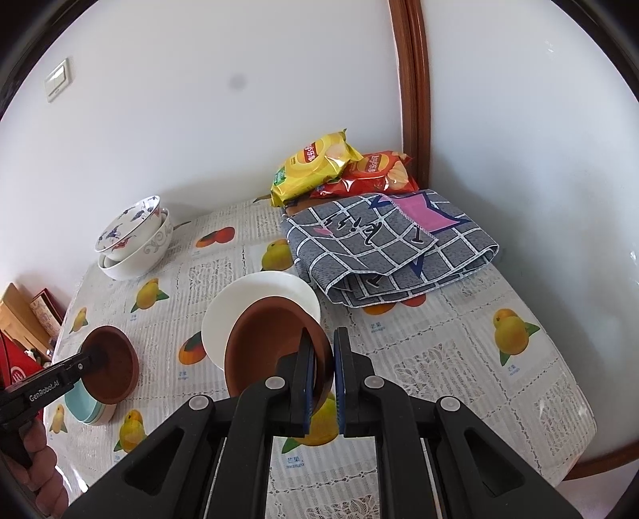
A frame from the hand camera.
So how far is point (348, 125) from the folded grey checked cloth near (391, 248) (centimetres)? Estimated: 36.2 cm.
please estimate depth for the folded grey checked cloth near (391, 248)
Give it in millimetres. Roughly 314 mm.
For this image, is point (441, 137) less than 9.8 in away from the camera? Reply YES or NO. NO
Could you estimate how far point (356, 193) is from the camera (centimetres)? It's about 42.7 cm away.
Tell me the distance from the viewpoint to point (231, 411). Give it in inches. Approximately 2.7 in.
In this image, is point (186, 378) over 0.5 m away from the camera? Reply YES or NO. NO
